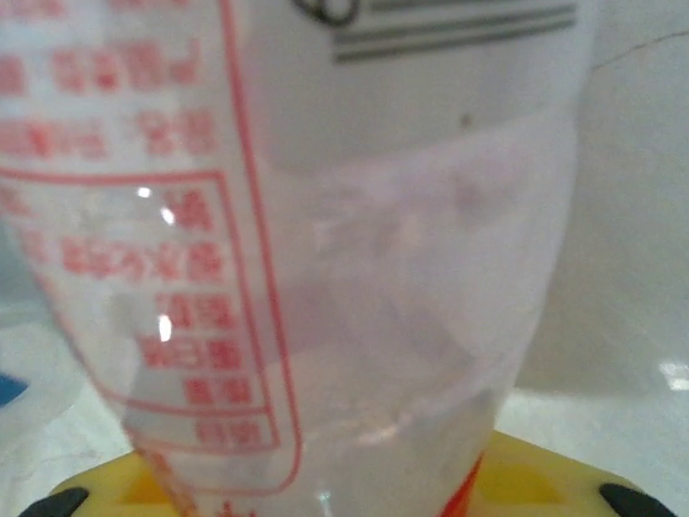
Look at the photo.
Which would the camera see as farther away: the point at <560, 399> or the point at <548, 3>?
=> point at <560, 399>
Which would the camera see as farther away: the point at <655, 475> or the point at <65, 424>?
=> point at <65, 424>
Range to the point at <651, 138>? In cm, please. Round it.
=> 8
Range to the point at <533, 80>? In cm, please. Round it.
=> 8
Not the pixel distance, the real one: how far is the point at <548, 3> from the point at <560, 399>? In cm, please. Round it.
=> 7
